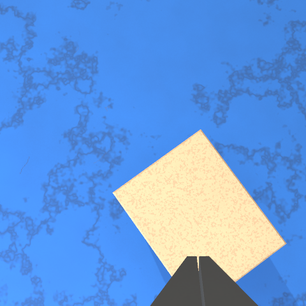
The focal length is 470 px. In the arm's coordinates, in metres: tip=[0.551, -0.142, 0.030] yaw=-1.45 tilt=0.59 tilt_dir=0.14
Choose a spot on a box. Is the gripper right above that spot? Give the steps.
Box: at (199, 211)
Going straight down, the gripper lands at: (185, 244)
Error right in the image ≈ 0.008 m
Error up in the image ≈ 0.018 m
Image right, in the arm's axes = (cos(yaw), sin(yaw)) = (cos(-1.45), sin(-1.45)) = (0.121, -0.993)
Image up, in the arm's axes = (-sin(yaw), cos(yaw)) = (0.993, 0.121)
Move = error right × image right + error up × image up = 0.008 × (0.121, -0.993) + 0.018 × (0.993, 0.121) = (0.019, -0.006) m
New position = tip + move = (0.551, -0.142) + (0.019, -0.006) = (0.570, -0.148) m
Length of the move = √(0.019² + (-0.006)²) = 0.01992 m
Lined up (within 0.02 m)? 0.01992 < 0.02, so yes
